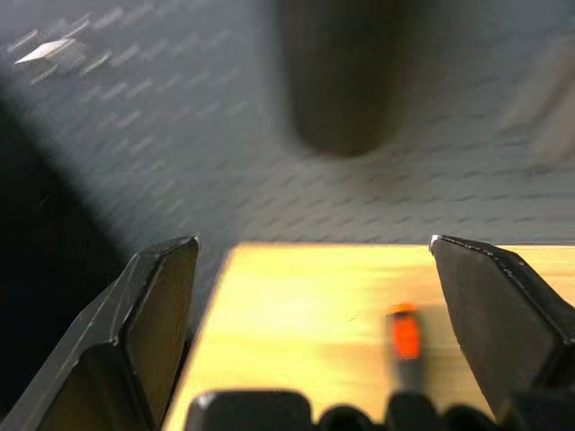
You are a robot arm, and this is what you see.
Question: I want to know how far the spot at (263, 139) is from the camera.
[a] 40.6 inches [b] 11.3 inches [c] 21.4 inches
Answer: b

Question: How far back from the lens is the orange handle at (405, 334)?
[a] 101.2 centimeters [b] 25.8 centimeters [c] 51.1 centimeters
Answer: b

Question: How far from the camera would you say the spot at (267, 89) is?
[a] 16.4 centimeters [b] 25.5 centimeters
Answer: b

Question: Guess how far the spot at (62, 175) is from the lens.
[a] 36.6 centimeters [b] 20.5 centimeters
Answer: a

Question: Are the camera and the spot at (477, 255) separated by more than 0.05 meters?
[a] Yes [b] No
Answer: a

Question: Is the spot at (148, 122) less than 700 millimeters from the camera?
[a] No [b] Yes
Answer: b

